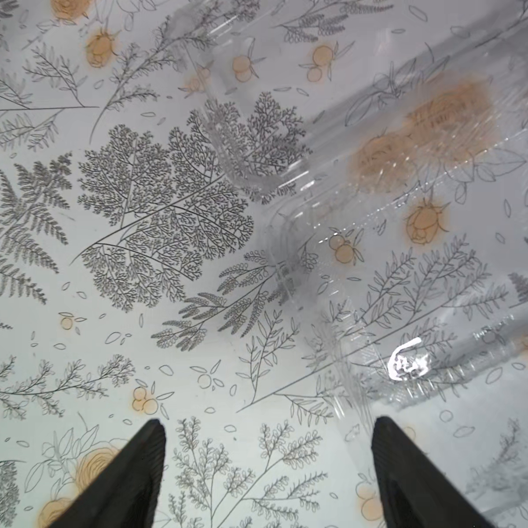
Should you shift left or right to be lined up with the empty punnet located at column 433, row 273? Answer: right
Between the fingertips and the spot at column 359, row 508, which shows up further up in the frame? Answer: the fingertips
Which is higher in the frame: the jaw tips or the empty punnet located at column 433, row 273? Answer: the empty punnet located at column 433, row 273
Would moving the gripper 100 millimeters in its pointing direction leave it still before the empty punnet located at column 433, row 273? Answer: no
